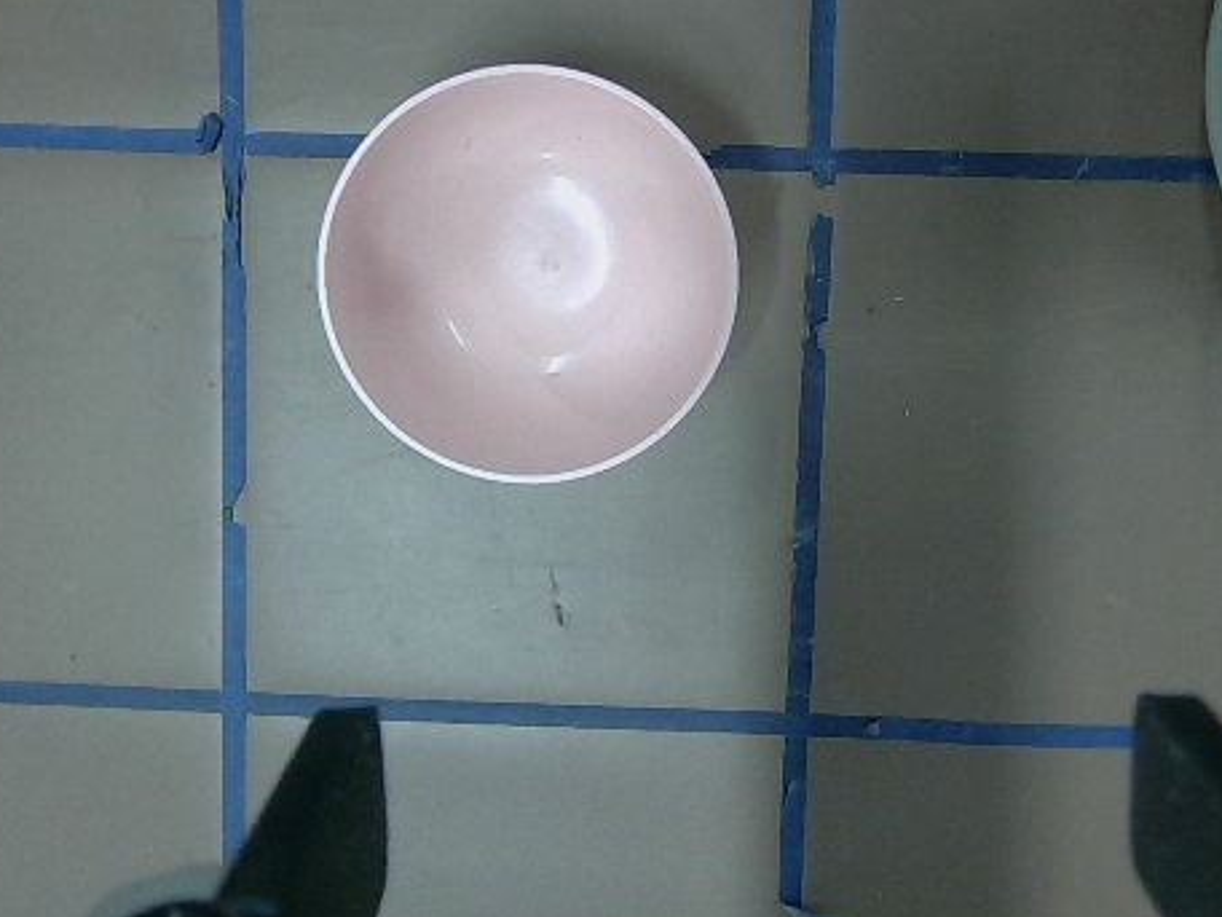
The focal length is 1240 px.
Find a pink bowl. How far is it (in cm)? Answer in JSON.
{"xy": [529, 272], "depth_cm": 50.1}
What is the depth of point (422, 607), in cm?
52.5
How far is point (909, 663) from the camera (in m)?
0.523
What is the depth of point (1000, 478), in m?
0.513
